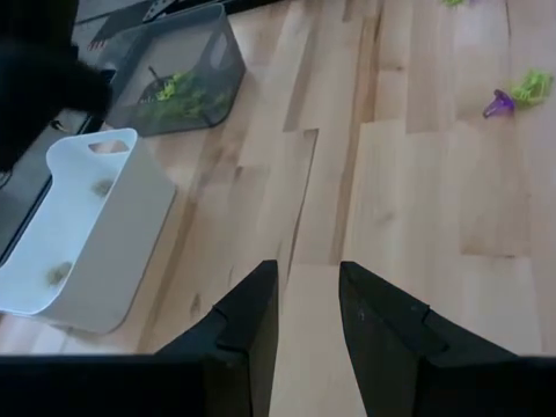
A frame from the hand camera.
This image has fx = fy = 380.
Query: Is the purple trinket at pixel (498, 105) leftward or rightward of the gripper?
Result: Right for the purple trinket at pixel (498, 105).
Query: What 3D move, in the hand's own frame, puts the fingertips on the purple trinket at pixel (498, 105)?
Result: Move the gripper 18.3 centimetres to the right, 3.2 centimetres up and 24.1 centimetres forward.
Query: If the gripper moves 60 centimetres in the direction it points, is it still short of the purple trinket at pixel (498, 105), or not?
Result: No
